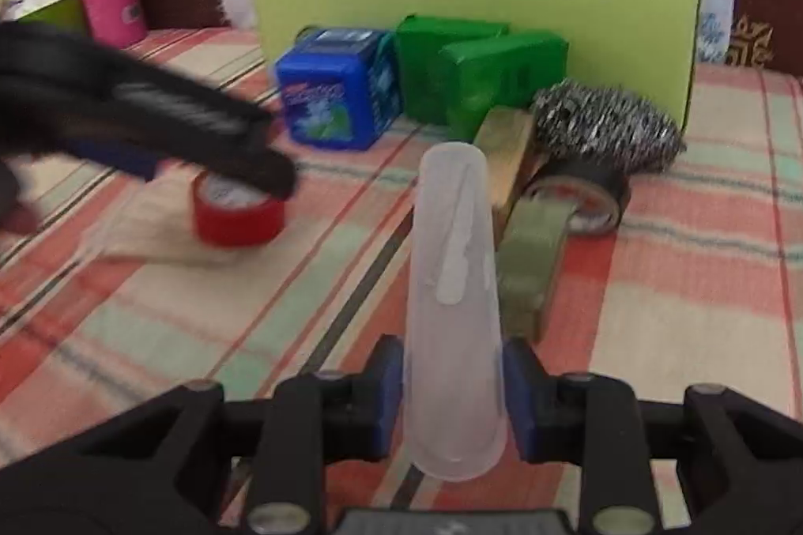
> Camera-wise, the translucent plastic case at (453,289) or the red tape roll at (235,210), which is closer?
translucent plastic case
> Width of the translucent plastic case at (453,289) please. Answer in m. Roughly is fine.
0.02
